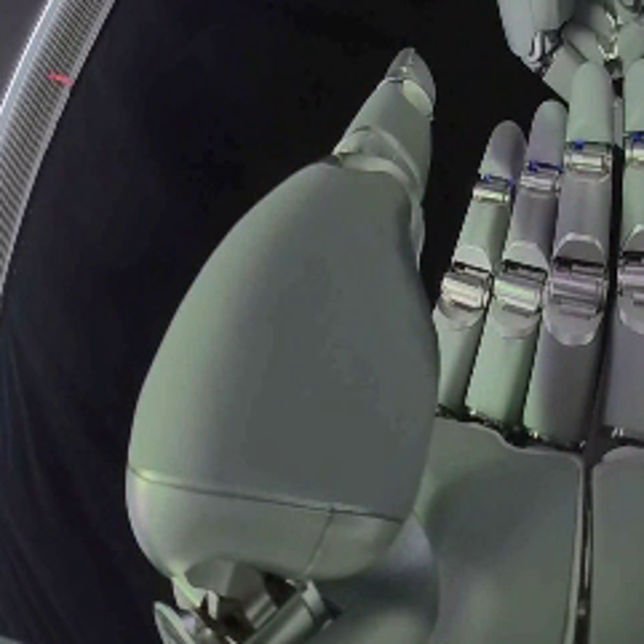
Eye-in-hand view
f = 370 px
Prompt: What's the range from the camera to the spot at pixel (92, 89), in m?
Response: Its depth is about 1.015 m.

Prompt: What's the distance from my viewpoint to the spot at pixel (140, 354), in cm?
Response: Roughly 82.0 cm.

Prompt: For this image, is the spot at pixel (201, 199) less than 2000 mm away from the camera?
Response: yes

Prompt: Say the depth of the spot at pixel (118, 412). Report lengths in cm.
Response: 84.0 cm.

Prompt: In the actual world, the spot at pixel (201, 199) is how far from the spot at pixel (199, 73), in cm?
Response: Roughly 28.7 cm in a straight line.

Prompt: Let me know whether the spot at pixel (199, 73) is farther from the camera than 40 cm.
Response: yes

